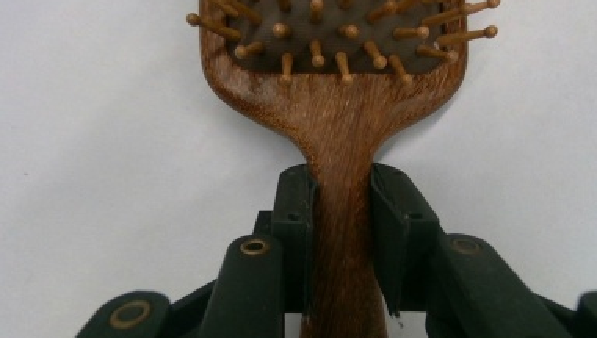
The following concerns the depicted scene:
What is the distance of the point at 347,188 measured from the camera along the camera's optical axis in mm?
85

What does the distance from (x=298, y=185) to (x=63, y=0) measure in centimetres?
12.1

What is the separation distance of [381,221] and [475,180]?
0.172 feet

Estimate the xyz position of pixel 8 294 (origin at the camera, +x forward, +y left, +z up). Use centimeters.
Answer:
(11.8, 10.0, -4.3)

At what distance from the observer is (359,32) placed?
0.086 m

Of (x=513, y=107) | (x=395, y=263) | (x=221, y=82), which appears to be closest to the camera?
(x=395, y=263)

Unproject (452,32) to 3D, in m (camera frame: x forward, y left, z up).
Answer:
(0.090, -0.041, 0.037)

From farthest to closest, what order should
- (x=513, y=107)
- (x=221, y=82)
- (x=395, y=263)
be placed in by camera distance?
(x=513, y=107) > (x=221, y=82) > (x=395, y=263)

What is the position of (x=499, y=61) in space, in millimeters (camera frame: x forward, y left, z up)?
(115, -69, 37)

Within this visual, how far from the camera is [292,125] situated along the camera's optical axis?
8.8cm

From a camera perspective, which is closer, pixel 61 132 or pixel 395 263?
pixel 395 263

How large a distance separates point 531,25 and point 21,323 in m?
0.203

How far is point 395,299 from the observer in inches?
2.79

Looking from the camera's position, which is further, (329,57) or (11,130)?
(11,130)

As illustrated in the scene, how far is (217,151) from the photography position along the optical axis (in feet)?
0.388

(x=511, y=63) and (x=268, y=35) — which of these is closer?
(x=268, y=35)

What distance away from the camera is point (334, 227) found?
0.273ft

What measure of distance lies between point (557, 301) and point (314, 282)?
82 mm

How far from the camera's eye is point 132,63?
0.125 metres

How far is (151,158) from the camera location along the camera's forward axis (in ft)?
0.393

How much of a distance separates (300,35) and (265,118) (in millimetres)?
23

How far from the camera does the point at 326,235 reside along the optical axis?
8.3 cm

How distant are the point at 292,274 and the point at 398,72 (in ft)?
0.186
